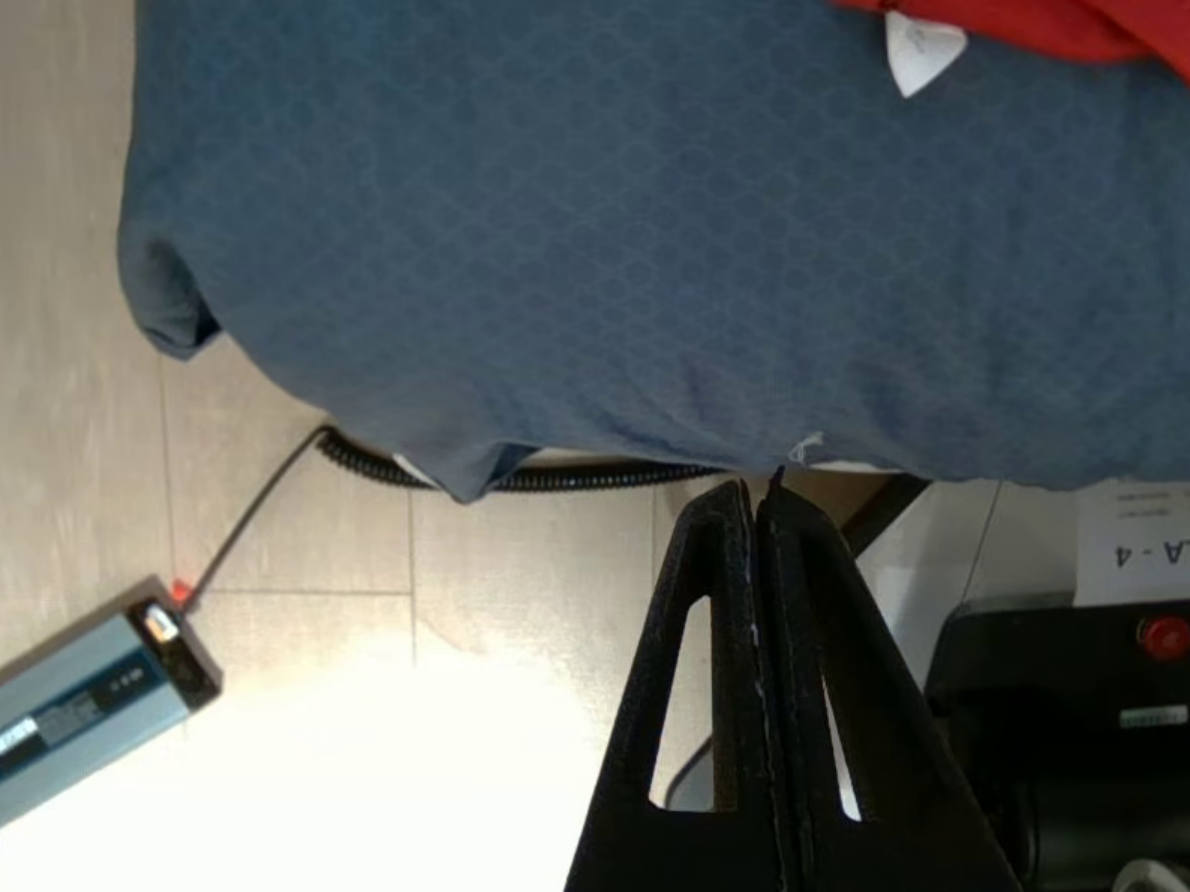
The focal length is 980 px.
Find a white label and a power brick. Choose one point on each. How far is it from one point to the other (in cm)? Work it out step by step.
White label: at (917, 51), depth ≈ 19.8 cm
Power brick: at (68, 700), depth ≈ 83.0 cm
Difference in the image plane ≈ 61.3 cm
Depth difference = 83.0 - 19.8 = 63.2 cm
Total distance = √(difference in the image plane² + depth difference²) = √(61.3² + 63.2²) = 88.0 cm
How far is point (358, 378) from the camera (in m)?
0.28
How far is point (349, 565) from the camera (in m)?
0.81
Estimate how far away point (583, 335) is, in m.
0.25
